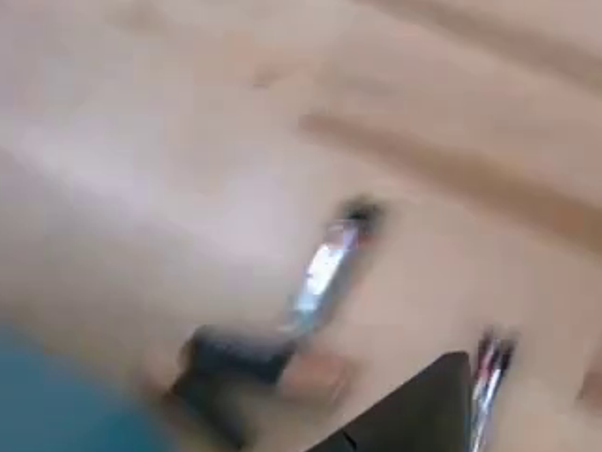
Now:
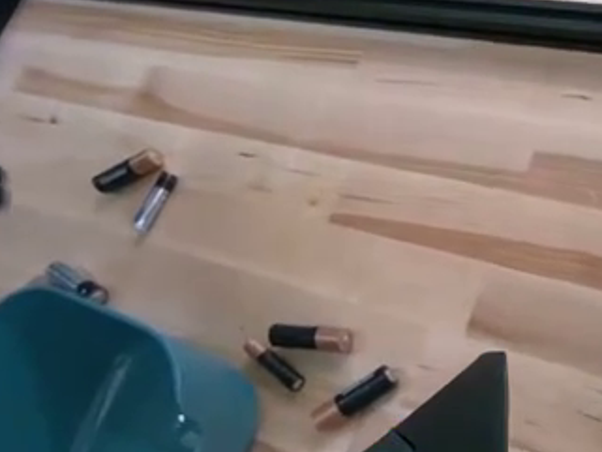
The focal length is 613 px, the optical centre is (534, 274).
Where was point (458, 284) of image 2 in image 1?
[566, 304]
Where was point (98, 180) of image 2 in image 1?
out of view
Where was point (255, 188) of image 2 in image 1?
[136, 20]
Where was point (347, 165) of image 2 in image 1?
[339, 7]
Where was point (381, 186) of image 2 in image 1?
[412, 68]
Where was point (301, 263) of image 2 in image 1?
[240, 204]
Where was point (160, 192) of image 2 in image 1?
out of view
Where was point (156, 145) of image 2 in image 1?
out of view
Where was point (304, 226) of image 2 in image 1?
[246, 124]
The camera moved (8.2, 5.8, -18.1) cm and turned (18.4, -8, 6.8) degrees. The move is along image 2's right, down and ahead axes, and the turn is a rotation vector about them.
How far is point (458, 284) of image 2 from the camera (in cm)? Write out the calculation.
Match in image 1: (566, 304)
Lens distortion: small
Corrected for the turn = (566, 304) rotated by (-18.4, 8, -6.8) degrees = (675, 504)
Parallax in y = 504 − 284 = 220 px
Pixels from centre = 504 − 274 = 230 px
Depth = (focal length × move down − pixels from centre × move ahead) / parallax = (613 × 5.8 − 230 × (-18.1)) / 220 = (3555.4 − (-4163)) / 220 = 7718.4 / 220 = 35.1 cm
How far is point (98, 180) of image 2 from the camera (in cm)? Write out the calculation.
Match in image 1: out of view, so can't triangulate
Estimated depth ≈ 42.9 cm
